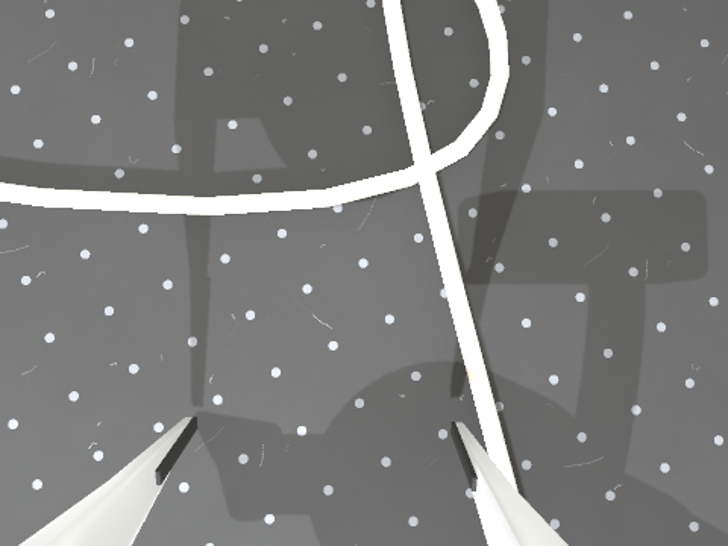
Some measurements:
[request] What depth would a depth sensor at the camera report for the spot at pixel (680, 349)?
[1] 0.306 meters
[2] 0.210 meters
[3] 0.098 meters
[4] 0.143 meters
[reply] 4
[request] From where this photo was taken, how far away is the spot at pixel (50, 200)?
[1] 0.131 meters
[2] 0.196 meters
[3] 0.087 meters
[reply] 1
[request] The spot at pixel (247, 338) — depth?
[1] 0.136 meters
[2] 0.074 meters
[reply] 1
[request] From where this photo was taken, how far away is the spot at pixel (169, 387)?
[1] 0.093 meters
[2] 0.134 meters
[3] 0.193 meters
[4] 0.065 meters
[reply] 2
[request] Let me know the depth of the spot at pixel (28, 285).
[1] 0.039 meters
[2] 0.089 meters
[3] 0.134 meters
[4] 0.059 meters
[reply] 3
[request] So how far is the spot at pixel (169, 387) from the spot at pixel (50, 200)?
[1] 0.045 meters
[2] 0.075 meters
[reply] 2
[request] Estimate how far the spot at pixel (247, 338) lies from the spot at pixel (28, 285) in the physical scene.
[1] 0.049 meters
[2] 0.078 meters
[3] 0.125 meters
[4] 0.199 meters
[reply] 2
[request] I'd like to know the distance between the spot at pixel (93, 385) and the spot at pixel (420, 314).
[1] 0.406 meters
[2] 0.115 meters
[3] 0.216 meters
[reply] 2
